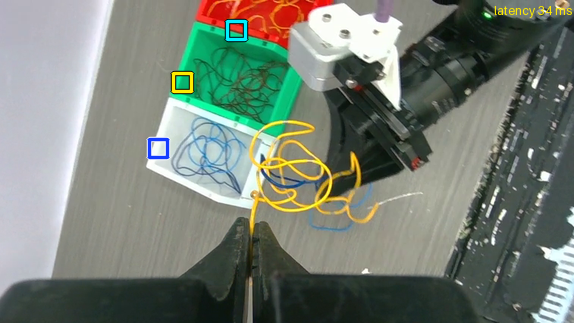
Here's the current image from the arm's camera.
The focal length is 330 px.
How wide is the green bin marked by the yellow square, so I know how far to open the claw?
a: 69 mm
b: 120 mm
b
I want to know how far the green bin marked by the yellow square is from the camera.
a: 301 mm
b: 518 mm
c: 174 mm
b
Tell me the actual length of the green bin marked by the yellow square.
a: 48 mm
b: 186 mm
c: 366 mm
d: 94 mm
b
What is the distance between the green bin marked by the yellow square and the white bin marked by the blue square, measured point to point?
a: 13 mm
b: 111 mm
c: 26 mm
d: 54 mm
b
